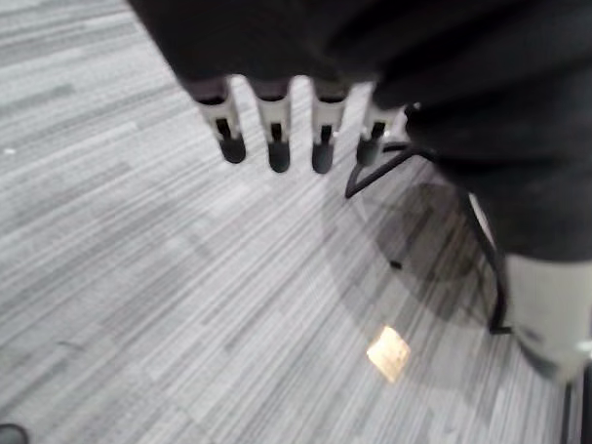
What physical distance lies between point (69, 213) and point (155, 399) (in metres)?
0.335

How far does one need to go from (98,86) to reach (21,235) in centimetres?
32.4

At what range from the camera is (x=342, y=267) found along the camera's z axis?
73.0cm

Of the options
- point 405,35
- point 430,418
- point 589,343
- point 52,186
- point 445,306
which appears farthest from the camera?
point 445,306

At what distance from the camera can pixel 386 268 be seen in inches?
31.35

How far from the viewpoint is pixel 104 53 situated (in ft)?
2.128

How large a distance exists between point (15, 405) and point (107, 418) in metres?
0.115

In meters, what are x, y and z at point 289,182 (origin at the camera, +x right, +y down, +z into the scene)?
(-0.016, -0.097, 0.749)

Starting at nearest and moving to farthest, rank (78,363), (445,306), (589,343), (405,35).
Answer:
(405,35) → (589,343) → (78,363) → (445,306)

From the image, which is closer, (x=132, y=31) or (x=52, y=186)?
(x=52, y=186)

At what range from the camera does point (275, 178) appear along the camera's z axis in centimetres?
73.4

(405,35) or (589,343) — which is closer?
(405,35)

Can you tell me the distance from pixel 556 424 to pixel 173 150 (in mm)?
1417

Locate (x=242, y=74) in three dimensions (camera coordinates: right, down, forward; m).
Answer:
(-0.015, -0.041, 0.085)

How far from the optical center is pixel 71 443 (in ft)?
1.335

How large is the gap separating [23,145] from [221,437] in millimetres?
589

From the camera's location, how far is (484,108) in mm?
62

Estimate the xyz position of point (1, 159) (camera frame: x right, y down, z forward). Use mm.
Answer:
(-472, -99, 498)

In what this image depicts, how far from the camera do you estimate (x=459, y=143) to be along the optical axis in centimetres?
6.9

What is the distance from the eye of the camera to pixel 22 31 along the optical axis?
58.8 cm

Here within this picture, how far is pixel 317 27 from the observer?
0.064 m

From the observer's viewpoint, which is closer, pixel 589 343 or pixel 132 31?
pixel 589 343

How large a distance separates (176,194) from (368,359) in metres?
0.556
